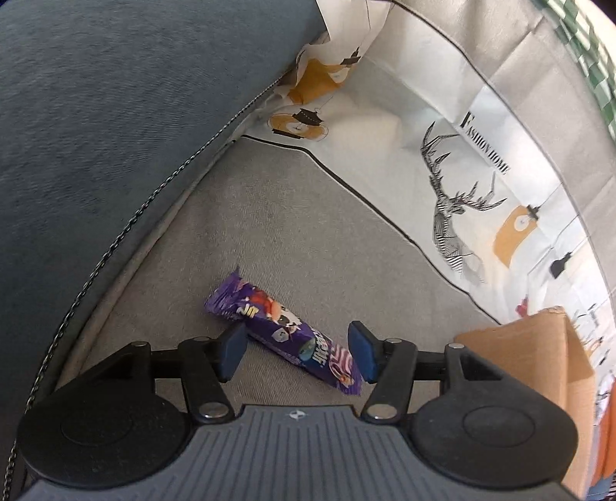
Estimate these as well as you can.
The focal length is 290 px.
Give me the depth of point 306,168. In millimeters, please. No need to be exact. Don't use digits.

two hundred fifty-five millimetres

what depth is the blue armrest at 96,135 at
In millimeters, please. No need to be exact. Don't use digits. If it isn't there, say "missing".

sixty-seven millimetres

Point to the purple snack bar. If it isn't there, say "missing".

285,332

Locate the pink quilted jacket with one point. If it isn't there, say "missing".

missing

